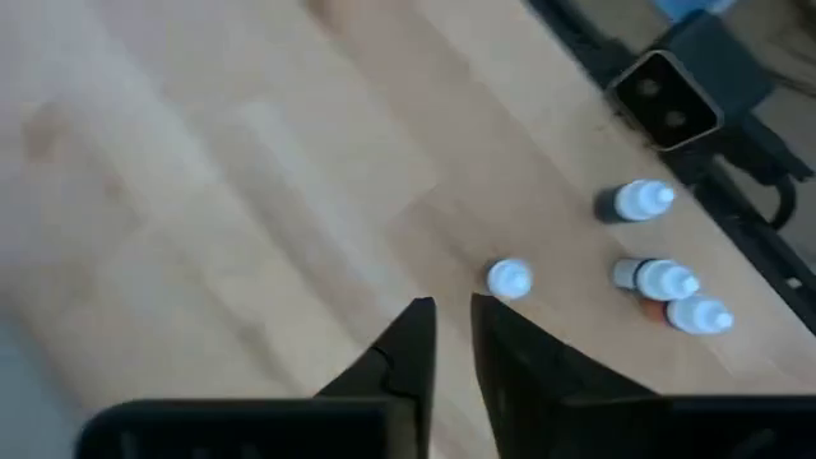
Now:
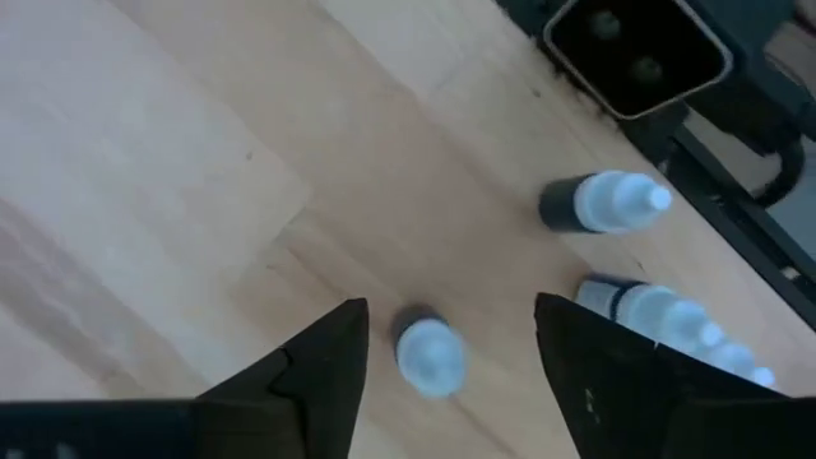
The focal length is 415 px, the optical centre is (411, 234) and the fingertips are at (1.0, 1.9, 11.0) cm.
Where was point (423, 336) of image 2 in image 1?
[506, 269]
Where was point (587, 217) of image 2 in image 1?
[622, 210]
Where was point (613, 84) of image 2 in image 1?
[654, 126]
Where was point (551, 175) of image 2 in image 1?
[606, 183]
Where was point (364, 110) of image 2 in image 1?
[483, 128]
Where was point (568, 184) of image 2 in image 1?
[613, 188]
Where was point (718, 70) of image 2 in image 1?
[714, 123]
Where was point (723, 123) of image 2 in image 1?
[735, 161]
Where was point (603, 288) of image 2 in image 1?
[632, 263]
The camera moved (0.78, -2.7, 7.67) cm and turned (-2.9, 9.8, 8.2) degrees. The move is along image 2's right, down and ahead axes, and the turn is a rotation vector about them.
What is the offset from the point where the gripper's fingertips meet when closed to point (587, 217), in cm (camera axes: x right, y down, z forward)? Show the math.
In image 1: (622, 210)
Lens distortion: small
Without the rotation = (622, 210) rotated by (2.9, -9.8, -8.2) degrees = (534, 168)
Parallax in x = 534 - 587 = -53 px
Pixels from centre = 534 - 411 = 123 px
Depth = (focal length * move right - pixels from centre * move ahead) / parallax = (415 * 0.78 - 123 * 7.67) / (-53) = (323.7 - 943.41) / (-53) = -619.71 / (-53) = 11.7 cm
Right of the camera = (x - centre x) * depth / focal length = (587 - 411) * 11.7 / 415 = 5.0 cm
Down from the camera = (y - centre y) * depth / focal length = (217 - 234) * 11.7 / 415 = -0.5 cm
From the fingertips = (right, down, depth) - fingertips = (5.0, -0.5, 11.7) - (1.0, 1.9, 11.0) = (4.0, -2.4, 0.7) cm
Between the fingers? no
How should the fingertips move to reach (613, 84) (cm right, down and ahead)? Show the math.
In image 1: (654, 126)
Lens distortion: small
Without the rotation = (654, 126) rotated by (2.9, -9.8, -8.2) degrees = (552, 86)
Parallax in x = 552 - 613 = -61 px
Pixels from centre = 552 - 411 = 141 px
Depth = (focal length * move right - pixels from centre * move ahead) / parallax = (415 * 0.78 - 141 * 7.67) / (-61) = (323.7 - 1081.47) / (-61) = -757.77 / (-61) = 12.4 cm
Right of the camera = (x - centre x) * depth / focal length = (613 - 411) * 12.4 / 415 = 6.0 cm
Down from the camera = (y - centre y) * depth / focal length = (84 - 234) * 12.4 / 415 = -4.5 cm
From the fingertips = (right, down, depth) - fingertips = (6.0, -4.5, 12.4) - (1.0, 1.9, 11.0) = (5.0, -6.4, 1.4) cm
Between the fingers? no
